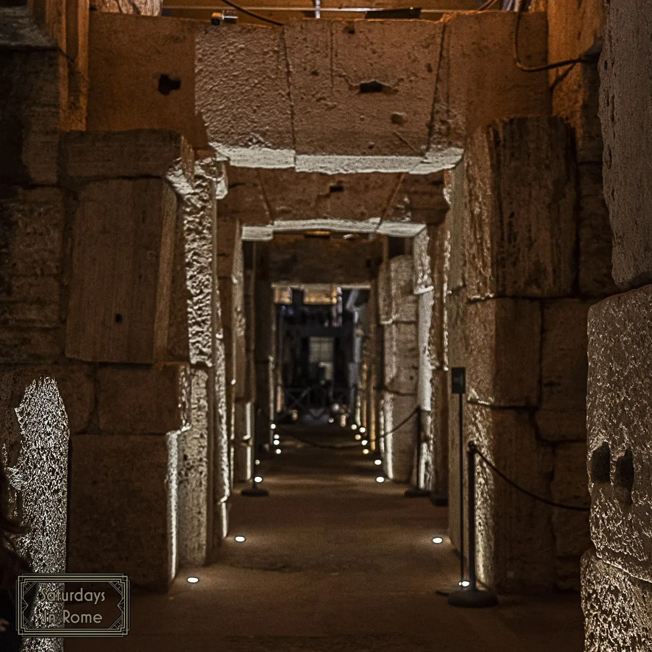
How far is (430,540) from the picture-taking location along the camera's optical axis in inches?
278

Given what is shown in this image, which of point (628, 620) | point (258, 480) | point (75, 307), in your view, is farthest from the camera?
point (258, 480)

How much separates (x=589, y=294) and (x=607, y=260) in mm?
229

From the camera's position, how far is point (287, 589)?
545 centimetres

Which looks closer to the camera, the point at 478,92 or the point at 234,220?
the point at 478,92

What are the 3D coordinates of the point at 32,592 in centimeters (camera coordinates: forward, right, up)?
(248, -83, -75)

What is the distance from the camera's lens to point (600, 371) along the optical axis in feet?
8.75

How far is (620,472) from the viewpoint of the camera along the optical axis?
7.95ft

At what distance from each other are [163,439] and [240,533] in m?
2.40

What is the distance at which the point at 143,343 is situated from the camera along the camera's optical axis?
5.05 m

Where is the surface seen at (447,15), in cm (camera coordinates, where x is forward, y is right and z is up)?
(578, 80, 204)

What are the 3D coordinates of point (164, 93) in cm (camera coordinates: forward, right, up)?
(572, -105, 151)

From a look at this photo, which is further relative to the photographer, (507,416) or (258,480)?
(258,480)

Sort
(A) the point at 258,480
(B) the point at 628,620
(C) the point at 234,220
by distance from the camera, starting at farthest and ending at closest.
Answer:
(A) the point at 258,480 > (C) the point at 234,220 > (B) the point at 628,620

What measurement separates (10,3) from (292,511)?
5.43 metres

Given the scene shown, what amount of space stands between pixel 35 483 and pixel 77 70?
11.8 feet

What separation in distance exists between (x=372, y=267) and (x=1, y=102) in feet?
28.5

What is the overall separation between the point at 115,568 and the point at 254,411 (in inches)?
233

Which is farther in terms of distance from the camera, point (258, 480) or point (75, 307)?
point (258, 480)

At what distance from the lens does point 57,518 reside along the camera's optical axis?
2766 millimetres

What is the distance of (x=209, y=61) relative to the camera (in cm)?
566

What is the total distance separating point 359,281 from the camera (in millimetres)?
13586

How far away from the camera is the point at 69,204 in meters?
5.23
